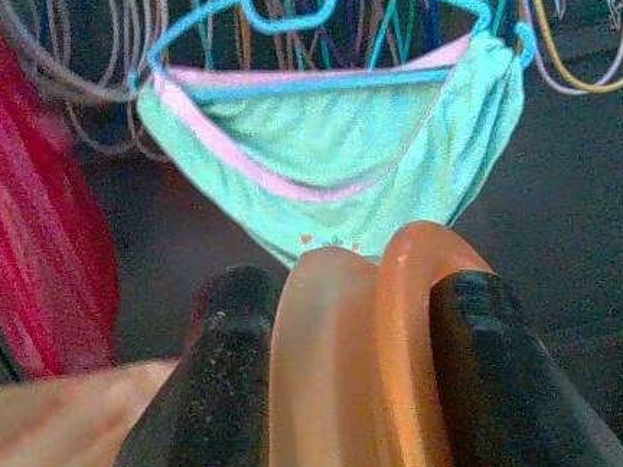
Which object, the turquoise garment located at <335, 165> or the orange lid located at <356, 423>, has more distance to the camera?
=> The turquoise garment
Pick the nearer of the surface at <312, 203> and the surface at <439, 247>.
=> The surface at <439, 247>
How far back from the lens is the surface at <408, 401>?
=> 0.070 metres
